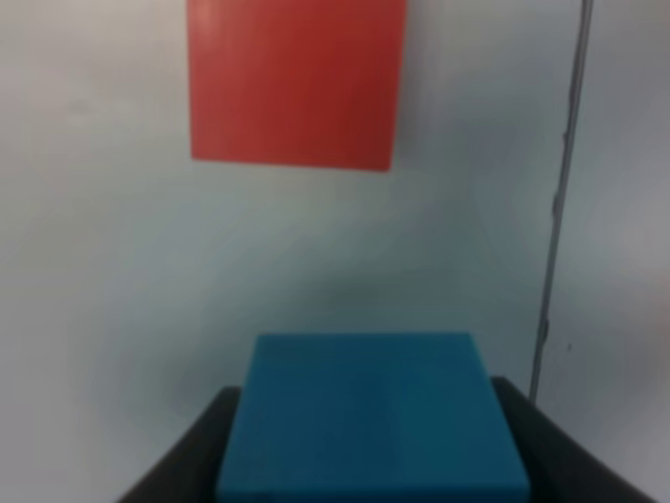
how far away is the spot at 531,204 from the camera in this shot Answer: ~18.1 centimetres
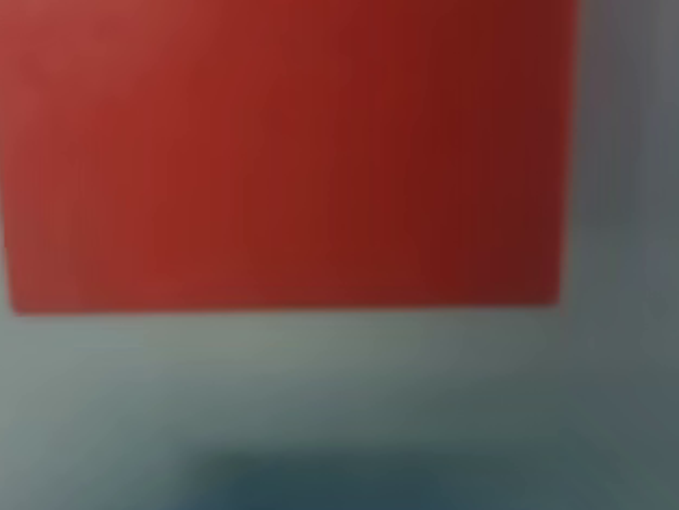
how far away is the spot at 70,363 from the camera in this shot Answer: ~14.0 centimetres
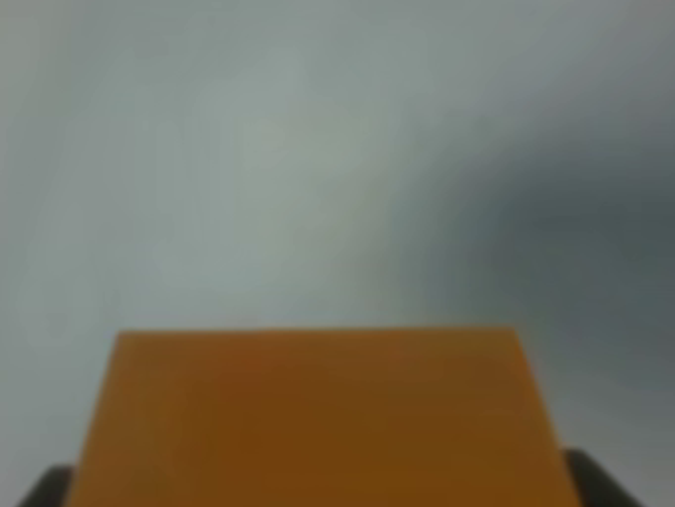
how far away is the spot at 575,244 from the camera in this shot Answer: ~24.1 centimetres
